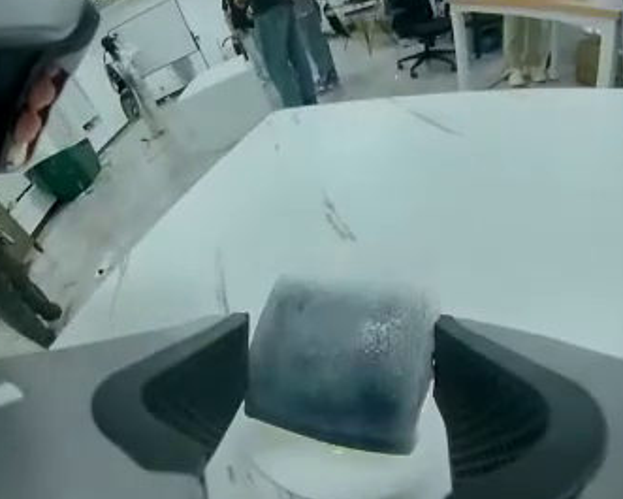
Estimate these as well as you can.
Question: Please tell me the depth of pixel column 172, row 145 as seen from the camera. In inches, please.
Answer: About 125.5 in

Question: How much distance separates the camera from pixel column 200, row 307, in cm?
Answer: About 27.5 cm

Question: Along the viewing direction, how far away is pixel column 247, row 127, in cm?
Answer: About 251.0 cm

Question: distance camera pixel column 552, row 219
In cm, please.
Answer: About 18.8 cm

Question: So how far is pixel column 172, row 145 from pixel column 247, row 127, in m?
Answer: About 1.299 m

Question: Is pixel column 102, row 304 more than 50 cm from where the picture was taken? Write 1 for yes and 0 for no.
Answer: 0

